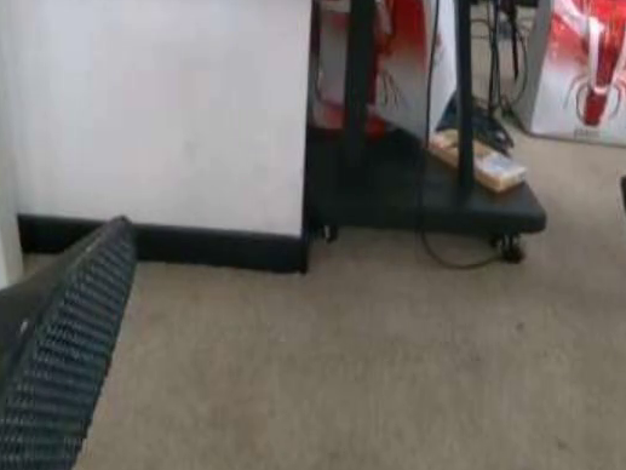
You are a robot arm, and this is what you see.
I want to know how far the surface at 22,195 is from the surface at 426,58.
66.9 cm.
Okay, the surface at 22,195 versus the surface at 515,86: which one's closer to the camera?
The surface at 22,195.
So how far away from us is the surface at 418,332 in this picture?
85.9 cm.
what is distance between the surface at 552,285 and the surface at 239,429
57.1 cm.
